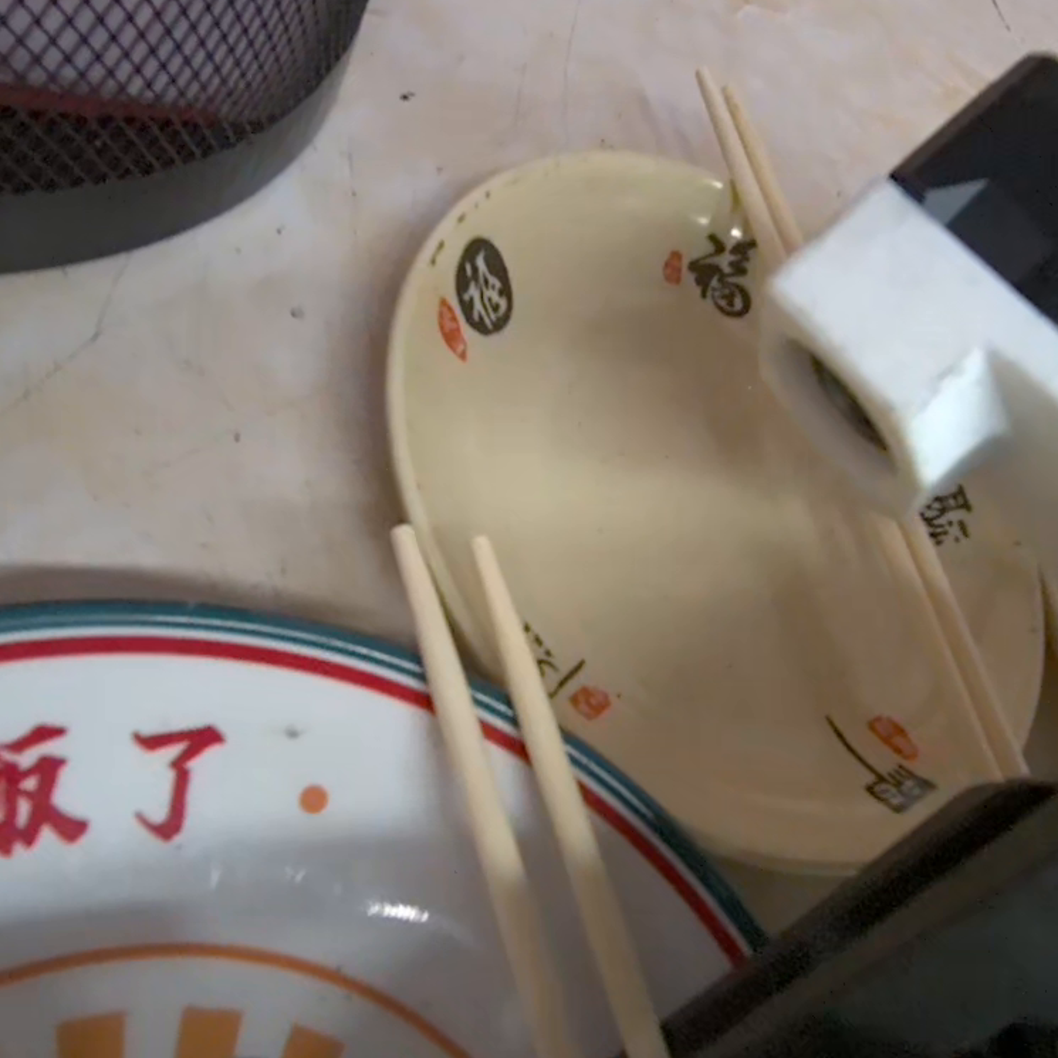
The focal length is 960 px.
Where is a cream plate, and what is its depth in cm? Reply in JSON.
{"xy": [722, 607], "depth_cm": 19.0}
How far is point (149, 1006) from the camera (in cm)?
11.7
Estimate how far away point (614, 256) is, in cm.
21.2
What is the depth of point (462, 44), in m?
0.23
